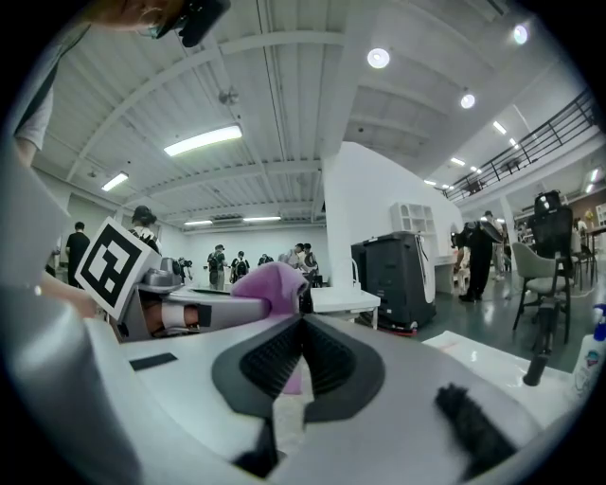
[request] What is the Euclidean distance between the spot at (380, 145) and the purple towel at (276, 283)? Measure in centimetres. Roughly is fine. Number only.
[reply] 757
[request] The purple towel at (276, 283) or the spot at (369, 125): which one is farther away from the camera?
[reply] spot at (369, 125)
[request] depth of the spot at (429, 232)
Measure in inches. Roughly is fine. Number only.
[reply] 94
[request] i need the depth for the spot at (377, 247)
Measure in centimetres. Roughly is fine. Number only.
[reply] 147
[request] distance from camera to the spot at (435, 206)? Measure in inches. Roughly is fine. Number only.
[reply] 106
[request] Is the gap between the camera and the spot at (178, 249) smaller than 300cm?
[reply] No.
